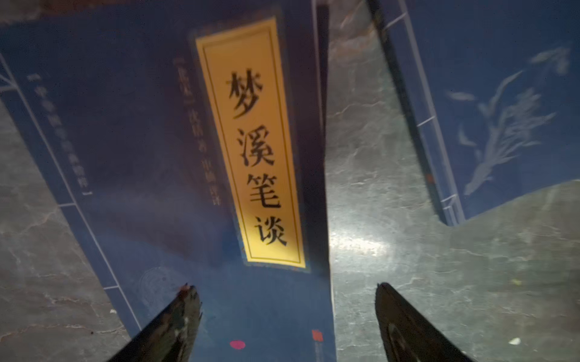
Input: Suppose the planner mirrors the frame horizontally. Which side, right or left, holds the book seen at [162, 100]? Return JSON.
Output: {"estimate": "right"}
Input: In the picture, is moving to the book seen at [162, 100] from the centre a move towards or away from the left edge? Return JSON.
Output: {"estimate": "towards"}
